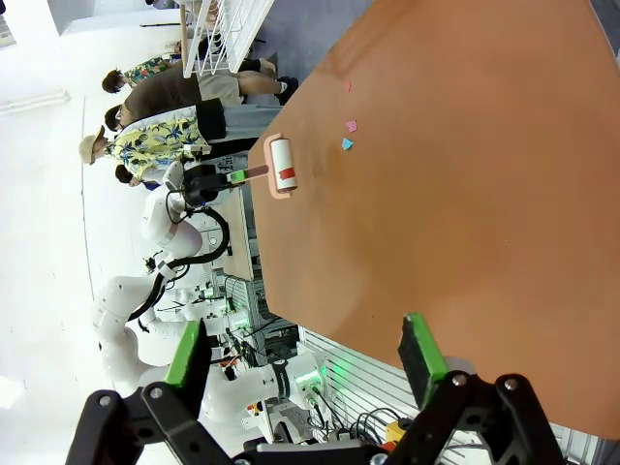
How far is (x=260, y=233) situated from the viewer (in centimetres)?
128.8

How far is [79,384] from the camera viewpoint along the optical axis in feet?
10.56

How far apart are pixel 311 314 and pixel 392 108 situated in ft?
1.93

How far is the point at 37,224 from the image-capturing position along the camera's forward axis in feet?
10.38

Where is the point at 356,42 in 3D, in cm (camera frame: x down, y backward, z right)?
(-36.1, -56.9, 8.5)

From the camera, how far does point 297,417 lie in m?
1.34

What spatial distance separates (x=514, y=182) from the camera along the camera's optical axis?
323 millimetres

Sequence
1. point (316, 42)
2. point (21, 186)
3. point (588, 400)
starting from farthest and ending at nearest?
point (21, 186)
point (316, 42)
point (588, 400)

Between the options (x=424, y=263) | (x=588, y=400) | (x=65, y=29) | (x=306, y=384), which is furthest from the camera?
(x=65, y=29)

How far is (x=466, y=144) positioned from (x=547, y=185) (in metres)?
0.12

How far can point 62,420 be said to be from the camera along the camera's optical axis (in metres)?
3.06

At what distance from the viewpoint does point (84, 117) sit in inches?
135.04

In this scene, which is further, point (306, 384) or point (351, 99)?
point (306, 384)

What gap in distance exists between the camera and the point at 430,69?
41.2 cm

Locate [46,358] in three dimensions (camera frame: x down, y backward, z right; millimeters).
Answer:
(1393, -3085, -3083)

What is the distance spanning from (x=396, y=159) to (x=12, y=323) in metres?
4.50

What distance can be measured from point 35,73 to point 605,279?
4701 millimetres

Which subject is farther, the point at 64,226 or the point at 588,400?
the point at 64,226

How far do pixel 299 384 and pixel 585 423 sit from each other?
0.87m

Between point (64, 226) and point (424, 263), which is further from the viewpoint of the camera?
point (64, 226)

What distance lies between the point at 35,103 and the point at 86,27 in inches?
48.19

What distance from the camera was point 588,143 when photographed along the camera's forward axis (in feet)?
0.77

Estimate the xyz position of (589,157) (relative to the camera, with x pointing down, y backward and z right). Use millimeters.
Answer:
(-73, -236, 248)
